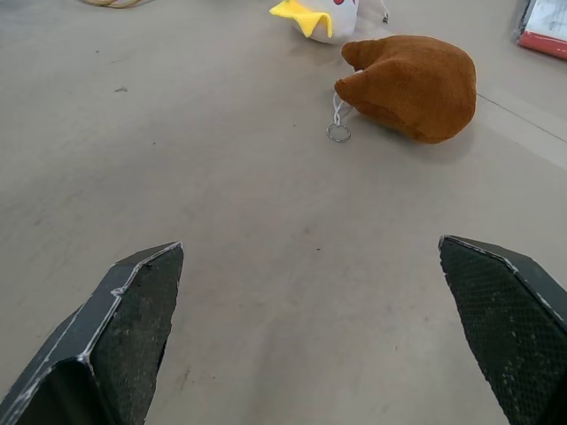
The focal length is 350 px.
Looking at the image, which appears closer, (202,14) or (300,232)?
(300,232)

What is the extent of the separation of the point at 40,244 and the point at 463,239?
187 mm

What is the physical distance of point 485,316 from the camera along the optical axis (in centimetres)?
8.0

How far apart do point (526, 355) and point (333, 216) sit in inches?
5.35

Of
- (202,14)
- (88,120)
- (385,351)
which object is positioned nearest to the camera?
(385,351)

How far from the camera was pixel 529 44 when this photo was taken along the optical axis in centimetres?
32.4

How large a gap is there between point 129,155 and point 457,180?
206 mm

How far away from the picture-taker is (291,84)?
0.27m

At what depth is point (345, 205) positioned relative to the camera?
20.4cm

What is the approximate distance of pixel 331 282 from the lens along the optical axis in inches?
6.92

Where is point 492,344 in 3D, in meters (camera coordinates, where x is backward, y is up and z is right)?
(-0.077, -0.030, 0.048)

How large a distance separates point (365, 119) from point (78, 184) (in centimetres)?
19.1

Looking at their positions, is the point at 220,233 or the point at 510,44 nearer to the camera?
the point at 220,233

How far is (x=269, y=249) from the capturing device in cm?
18.3

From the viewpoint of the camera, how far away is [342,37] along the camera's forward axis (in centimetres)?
28.6

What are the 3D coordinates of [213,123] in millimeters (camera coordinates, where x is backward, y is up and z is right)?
(-234, 60, -44)

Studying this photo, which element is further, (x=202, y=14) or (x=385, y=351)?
(x=202, y=14)

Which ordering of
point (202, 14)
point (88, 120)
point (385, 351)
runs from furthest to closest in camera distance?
point (202, 14) > point (88, 120) > point (385, 351)

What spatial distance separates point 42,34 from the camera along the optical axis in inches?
10.88

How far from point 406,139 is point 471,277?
176 mm

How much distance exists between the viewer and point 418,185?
0.717 feet

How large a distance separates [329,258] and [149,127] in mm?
142

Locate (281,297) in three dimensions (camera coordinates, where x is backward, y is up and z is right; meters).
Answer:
(-0.169, -0.041, 0.001)
